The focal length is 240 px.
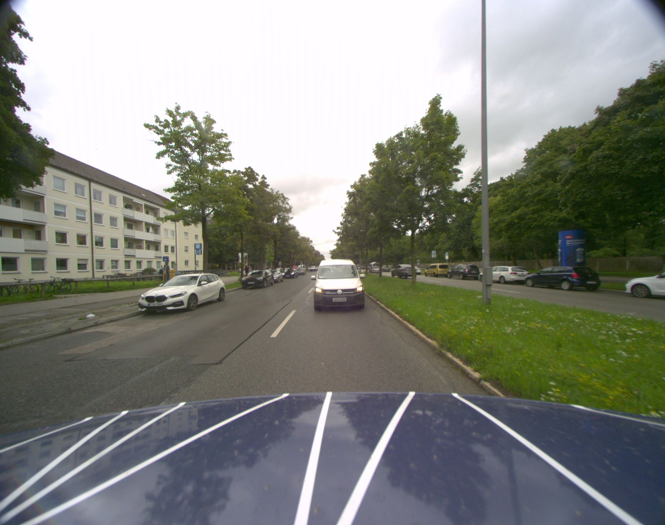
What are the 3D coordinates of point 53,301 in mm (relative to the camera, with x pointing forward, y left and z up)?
(11763, 13632, -1936)

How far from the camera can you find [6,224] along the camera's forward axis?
73.9 feet

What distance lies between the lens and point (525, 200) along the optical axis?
2400 centimetres

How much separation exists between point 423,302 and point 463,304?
152 cm

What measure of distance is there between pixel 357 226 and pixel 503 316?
14049 mm

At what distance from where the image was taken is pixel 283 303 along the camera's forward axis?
36.3ft

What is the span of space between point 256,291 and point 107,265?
27725 millimetres

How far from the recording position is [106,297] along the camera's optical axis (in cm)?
1336

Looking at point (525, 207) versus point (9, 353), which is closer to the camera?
point (9, 353)

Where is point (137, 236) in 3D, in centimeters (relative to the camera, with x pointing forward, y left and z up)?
(3705, 2962, 386)

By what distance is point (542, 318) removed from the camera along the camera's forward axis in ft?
19.6

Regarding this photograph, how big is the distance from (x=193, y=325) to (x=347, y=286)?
496 centimetres

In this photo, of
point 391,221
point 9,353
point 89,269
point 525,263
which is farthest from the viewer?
point 525,263

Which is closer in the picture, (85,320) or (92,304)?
(85,320)

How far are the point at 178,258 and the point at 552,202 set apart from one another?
55622 mm

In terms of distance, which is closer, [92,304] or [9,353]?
[9,353]

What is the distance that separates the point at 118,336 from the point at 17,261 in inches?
1256

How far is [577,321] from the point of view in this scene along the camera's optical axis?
18.0ft

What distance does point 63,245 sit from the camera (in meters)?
26.5

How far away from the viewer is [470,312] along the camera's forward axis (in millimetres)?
6603

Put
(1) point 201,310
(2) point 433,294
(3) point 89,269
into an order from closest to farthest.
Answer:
(1) point 201,310 → (2) point 433,294 → (3) point 89,269

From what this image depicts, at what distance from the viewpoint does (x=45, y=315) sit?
8.81m

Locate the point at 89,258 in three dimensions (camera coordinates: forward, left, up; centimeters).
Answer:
(2929, 2943, 42)
